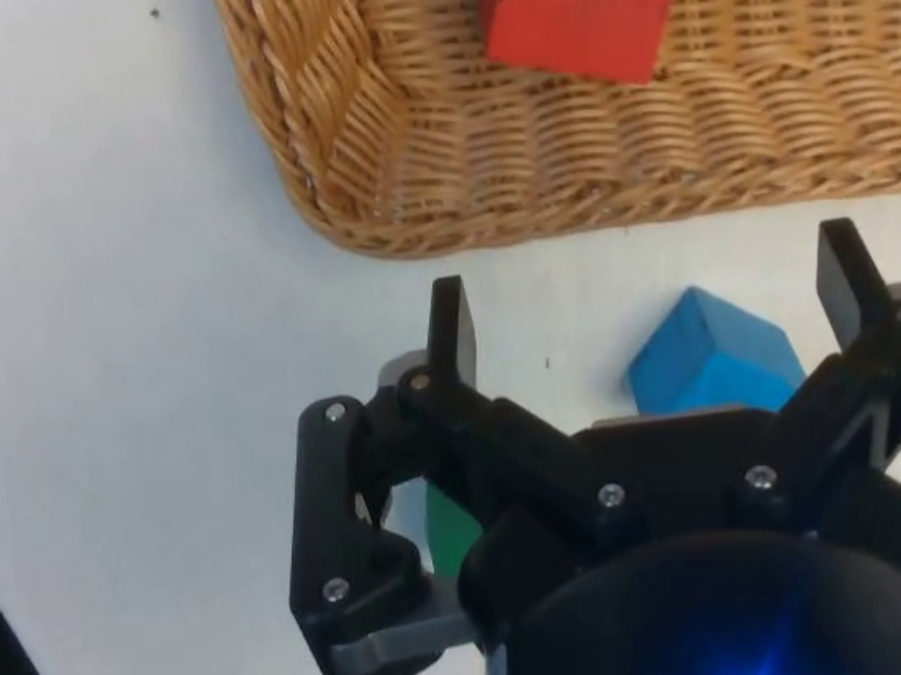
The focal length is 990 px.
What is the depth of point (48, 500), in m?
0.467
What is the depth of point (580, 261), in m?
0.405
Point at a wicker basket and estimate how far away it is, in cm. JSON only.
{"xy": [466, 159], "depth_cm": 34.3}
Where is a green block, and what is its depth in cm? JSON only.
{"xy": [449, 528], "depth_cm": 43.0}
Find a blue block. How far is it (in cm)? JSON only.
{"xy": [713, 356], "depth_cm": 37.7}
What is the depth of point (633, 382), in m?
0.431
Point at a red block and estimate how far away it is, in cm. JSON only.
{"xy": [575, 31], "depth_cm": 28.5}
